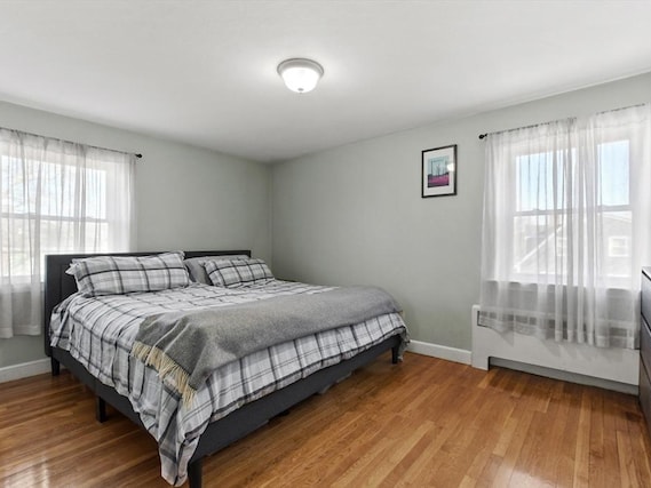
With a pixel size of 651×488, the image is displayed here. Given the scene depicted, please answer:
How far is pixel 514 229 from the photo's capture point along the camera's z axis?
2680mm

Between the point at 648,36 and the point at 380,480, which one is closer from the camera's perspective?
the point at 380,480

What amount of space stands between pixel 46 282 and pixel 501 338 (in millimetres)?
3847

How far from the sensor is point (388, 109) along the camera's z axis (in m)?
2.91

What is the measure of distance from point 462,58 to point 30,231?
140 inches

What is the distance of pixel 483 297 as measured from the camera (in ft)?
9.22

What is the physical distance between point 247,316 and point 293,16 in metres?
1.58

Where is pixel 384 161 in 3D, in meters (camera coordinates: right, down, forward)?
(0.65, -0.89, 3.59)

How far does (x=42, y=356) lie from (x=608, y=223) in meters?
4.64

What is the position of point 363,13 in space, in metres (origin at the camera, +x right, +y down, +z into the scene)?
(0.19, -1.17, 1.68)

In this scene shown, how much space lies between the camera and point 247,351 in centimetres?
169

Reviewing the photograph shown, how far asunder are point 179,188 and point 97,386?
92.8 inches

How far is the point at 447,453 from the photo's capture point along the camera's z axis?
1731mm

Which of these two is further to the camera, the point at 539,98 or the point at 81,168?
the point at 81,168

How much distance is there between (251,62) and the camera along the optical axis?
85.2 inches

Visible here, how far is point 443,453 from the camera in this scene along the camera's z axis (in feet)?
5.68

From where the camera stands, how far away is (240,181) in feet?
14.7

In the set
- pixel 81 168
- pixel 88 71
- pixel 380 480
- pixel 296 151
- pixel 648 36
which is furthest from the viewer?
pixel 296 151

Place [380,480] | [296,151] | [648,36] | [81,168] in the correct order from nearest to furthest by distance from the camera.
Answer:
[380,480] → [648,36] → [81,168] → [296,151]

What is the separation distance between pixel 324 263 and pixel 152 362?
2.71m

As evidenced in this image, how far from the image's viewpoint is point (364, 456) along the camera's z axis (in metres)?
1.71

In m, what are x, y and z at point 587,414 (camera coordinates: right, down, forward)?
(1.68, 1.09, 2.06)

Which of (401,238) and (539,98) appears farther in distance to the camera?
(401,238)
